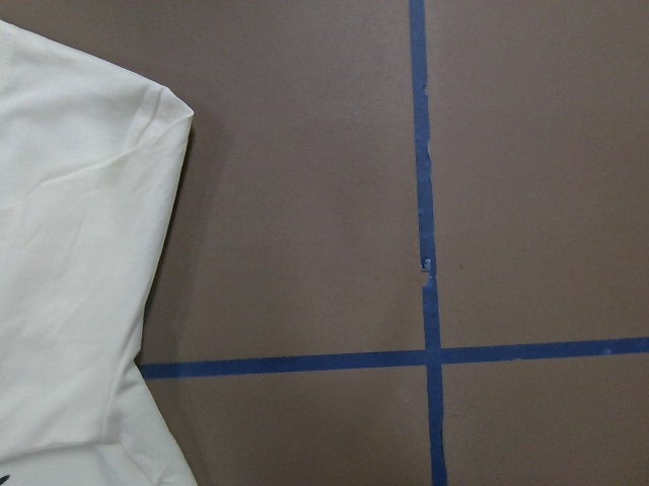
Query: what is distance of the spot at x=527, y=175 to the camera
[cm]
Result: 30.4 cm
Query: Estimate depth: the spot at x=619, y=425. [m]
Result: 0.299 m
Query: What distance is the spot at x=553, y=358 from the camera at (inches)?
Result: 11.8 in
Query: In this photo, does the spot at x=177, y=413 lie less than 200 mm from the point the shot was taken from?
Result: no
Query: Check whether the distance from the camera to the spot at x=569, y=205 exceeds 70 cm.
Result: no
